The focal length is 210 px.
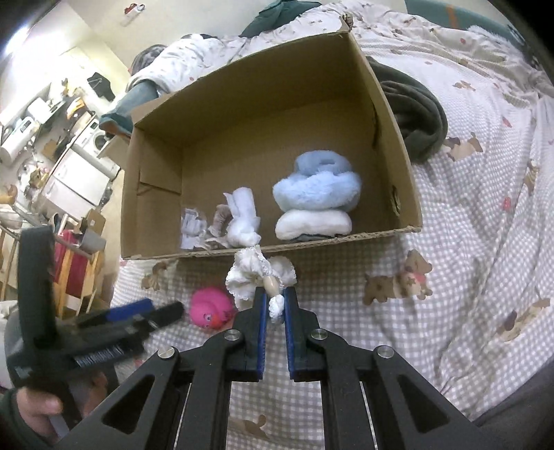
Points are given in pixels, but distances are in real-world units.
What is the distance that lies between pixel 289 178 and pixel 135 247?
0.197 m

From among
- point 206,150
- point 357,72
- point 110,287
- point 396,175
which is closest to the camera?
point 396,175

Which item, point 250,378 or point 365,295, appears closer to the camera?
point 250,378

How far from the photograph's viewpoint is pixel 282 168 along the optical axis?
24.0cm

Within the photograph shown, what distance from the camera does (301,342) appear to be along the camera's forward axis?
0.076 metres

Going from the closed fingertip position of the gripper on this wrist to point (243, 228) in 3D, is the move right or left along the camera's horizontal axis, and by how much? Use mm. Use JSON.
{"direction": "left", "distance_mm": 33}

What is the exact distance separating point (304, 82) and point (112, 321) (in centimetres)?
33.0

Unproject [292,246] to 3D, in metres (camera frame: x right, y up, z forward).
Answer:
(0.011, -0.004, 0.131)

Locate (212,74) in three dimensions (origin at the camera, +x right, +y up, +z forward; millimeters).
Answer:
(-65, 171, 164)

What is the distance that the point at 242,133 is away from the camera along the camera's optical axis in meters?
0.265

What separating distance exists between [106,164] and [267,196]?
3022mm

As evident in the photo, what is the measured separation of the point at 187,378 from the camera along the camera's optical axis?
2.38 inches

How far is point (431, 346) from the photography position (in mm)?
118

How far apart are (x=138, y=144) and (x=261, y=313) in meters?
0.274

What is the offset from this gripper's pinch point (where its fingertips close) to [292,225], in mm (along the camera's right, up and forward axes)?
(12, 48, 40)

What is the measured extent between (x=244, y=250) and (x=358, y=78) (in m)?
0.202

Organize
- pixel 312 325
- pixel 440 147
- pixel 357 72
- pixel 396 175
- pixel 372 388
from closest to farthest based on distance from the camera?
pixel 372 388 → pixel 312 325 → pixel 396 175 → pixel 357 72 → pixel 440 147

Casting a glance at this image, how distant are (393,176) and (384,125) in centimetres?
4.0

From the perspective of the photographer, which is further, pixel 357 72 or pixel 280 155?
pixel 280 155

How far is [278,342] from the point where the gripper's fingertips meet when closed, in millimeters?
76

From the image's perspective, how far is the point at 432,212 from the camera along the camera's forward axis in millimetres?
182

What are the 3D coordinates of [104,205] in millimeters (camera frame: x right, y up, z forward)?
(-2039, 406, 1918)

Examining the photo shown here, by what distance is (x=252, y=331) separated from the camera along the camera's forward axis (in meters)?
0.084

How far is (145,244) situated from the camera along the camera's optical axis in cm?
23.4

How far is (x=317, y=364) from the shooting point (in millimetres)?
65

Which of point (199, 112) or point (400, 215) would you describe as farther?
point (199, 112)

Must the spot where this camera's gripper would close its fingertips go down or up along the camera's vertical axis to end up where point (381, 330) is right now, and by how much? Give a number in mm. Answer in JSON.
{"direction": "down", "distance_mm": 35}
